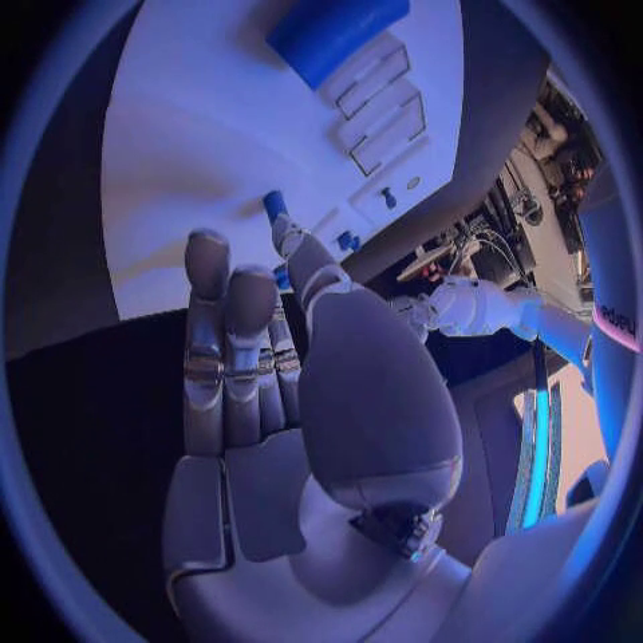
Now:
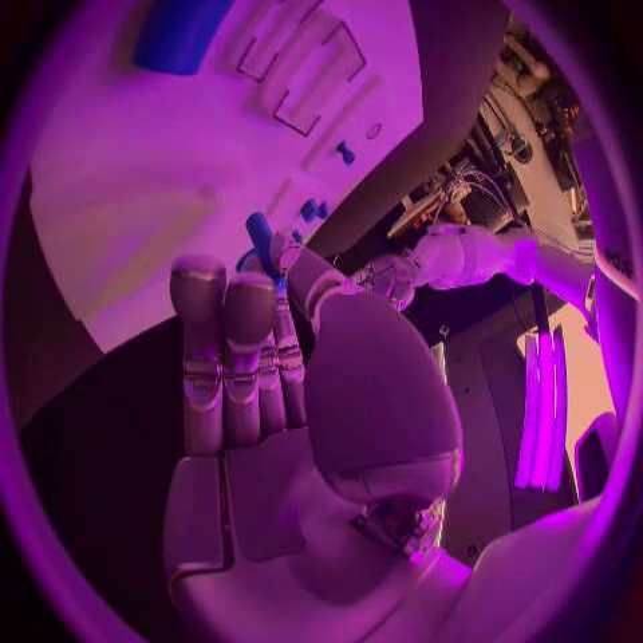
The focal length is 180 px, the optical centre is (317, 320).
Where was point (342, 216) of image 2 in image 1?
[369, 252]
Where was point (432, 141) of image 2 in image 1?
[455, 197]
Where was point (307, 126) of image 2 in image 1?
[369, 168]
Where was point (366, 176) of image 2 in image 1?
[396, 220]
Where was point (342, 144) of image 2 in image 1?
[387, 188]
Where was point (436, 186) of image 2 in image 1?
[448, 239]
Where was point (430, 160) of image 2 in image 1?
[451, 214]
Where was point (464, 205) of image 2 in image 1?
[474, 261]
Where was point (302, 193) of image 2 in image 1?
[343, 224]
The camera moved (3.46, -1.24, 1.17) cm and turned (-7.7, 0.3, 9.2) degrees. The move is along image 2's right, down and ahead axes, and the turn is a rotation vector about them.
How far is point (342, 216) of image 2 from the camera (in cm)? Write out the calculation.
Match in image 1: (369, 252)
Lens distortion: too large to triangulate
Depth by eye ~ 38.1 cm
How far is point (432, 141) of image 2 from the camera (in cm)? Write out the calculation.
Match in image 1: (455, 197)
Lens distortion: too large to triangulate
Depth by eye ~ 27.0 cm
